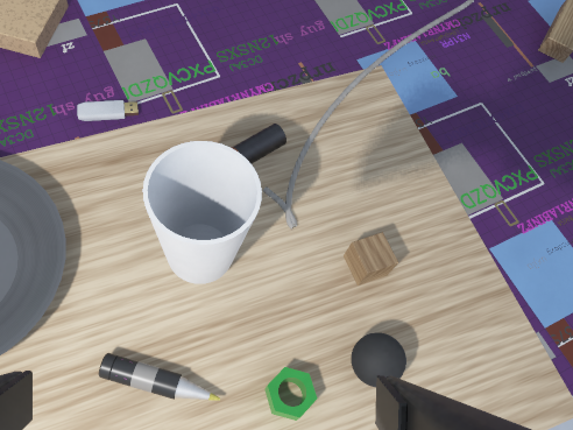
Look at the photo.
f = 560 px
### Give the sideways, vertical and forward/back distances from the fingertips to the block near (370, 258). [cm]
I'd say 10.9 centimetres right, 1.4 centimetres up and 28.9 centimetres forward.

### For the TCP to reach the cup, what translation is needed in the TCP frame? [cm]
To get to the cup: 2.3 centimetres left, 5.4 centimetres up and 29.5 centimetres forward.

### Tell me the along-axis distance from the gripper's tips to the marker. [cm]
Approximately 24.1 centimetres.

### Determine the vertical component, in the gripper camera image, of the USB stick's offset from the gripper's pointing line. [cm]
Looks like 13.9 centimetres up.

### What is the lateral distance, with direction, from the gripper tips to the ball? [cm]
For the ball: 10.4 centimetres right.

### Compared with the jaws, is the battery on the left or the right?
Right, no doubt.

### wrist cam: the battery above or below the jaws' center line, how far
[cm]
About 10.8 centimetres up.

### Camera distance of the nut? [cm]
It's about 40.5 centimetres away.

